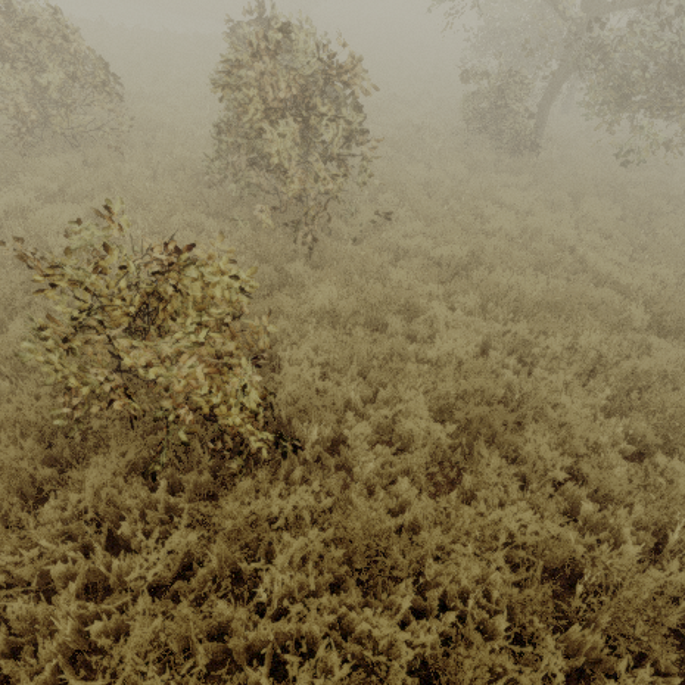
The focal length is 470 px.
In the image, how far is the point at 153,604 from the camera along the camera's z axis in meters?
3.24

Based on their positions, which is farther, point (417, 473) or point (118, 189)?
point (118, 189)

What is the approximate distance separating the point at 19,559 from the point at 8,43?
9.29 metres

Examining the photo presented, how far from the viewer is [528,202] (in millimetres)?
10878

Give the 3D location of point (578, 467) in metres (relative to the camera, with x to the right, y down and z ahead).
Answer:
(2.50, 1.33, 4.77)

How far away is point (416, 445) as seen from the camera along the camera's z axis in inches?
186

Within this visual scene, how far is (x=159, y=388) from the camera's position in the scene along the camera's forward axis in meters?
4.26

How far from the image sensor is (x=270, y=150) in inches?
279

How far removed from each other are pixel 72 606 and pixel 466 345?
4815mm

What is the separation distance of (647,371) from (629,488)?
89.3 inches

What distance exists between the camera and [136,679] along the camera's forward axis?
2893 mm

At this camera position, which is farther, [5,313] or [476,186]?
[476,186]

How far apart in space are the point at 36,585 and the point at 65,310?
2065mm

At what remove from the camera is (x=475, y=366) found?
5391 mm

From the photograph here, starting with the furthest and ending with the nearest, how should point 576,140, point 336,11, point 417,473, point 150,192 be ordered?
1. point 336,11
2. point 576,140
3. point 150,192
4. point 417,473

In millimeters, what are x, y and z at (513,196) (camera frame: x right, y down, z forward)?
(3786, -3156, 10571)

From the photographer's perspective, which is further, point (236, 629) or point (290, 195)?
point (290, 195)

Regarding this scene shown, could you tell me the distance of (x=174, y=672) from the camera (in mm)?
3015

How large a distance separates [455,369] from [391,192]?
18.8 feet

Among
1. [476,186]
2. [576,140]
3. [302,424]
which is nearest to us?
[302,424]

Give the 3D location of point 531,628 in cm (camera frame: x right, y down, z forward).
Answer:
(133, 202, 309)

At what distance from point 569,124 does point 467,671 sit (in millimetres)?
22040

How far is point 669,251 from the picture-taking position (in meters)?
9.48
